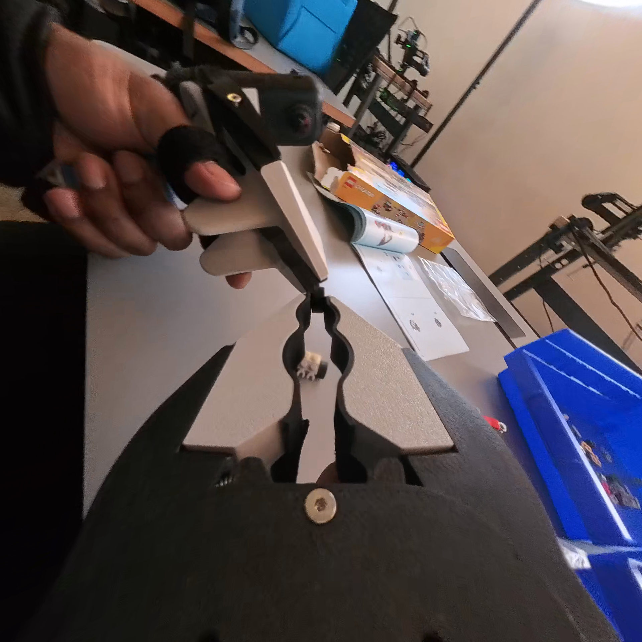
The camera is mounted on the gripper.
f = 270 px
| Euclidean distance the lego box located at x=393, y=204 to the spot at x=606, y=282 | 235 cm. |
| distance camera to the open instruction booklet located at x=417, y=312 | 38 cm. |
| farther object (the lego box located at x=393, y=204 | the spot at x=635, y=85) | The spot at x=635, y=85. |
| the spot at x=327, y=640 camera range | 4 cm. |
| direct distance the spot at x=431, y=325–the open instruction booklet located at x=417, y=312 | 3 cm. |
